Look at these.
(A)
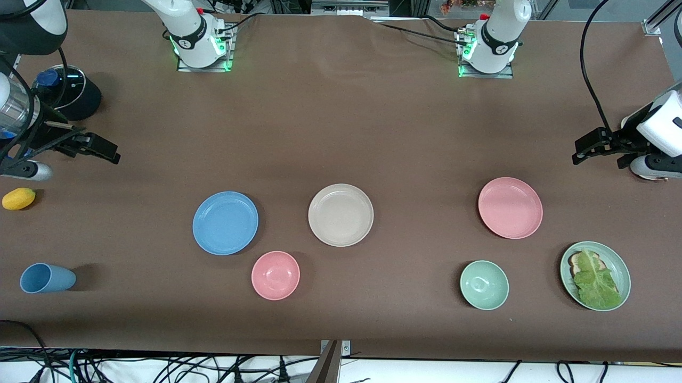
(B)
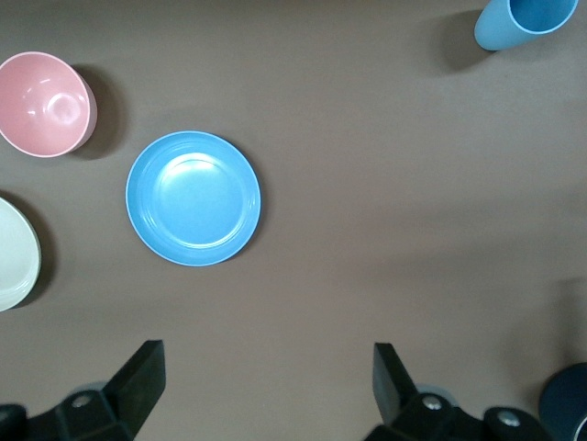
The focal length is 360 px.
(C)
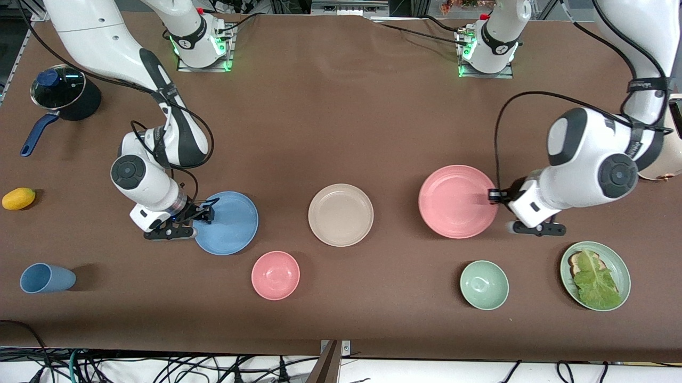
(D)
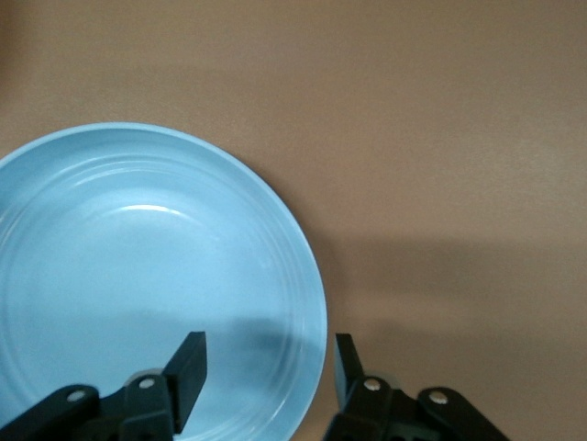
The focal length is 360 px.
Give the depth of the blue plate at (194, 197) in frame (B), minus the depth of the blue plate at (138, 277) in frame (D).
34.5 centimeters.
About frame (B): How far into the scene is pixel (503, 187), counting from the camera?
52.6 centimeters.
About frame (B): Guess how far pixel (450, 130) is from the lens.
51.5 centimeters.
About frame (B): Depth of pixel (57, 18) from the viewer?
50.2 centimeters.
